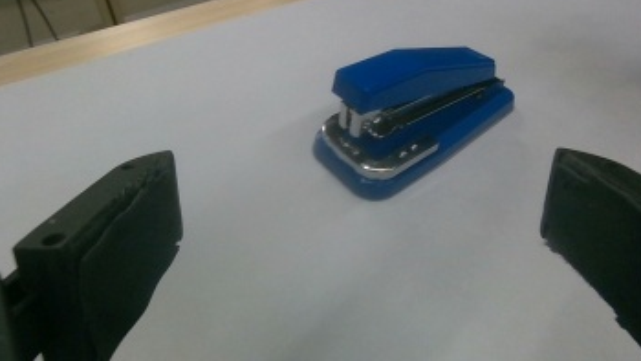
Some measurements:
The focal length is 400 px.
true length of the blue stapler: 11 cm
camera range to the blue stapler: 21 cm
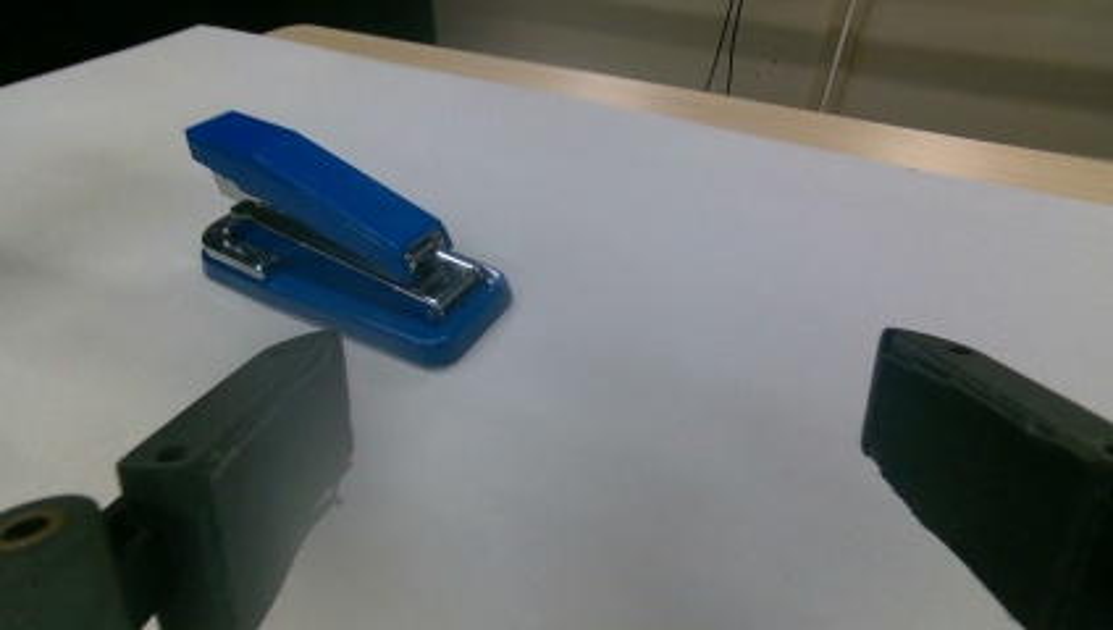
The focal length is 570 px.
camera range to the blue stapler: 21 cm
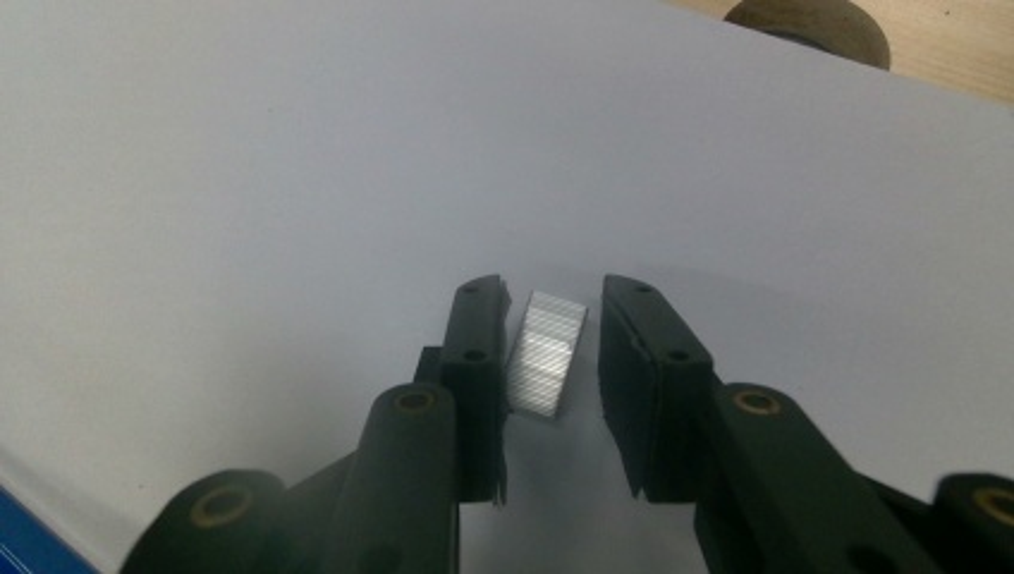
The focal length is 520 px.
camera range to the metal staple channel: 11 cm
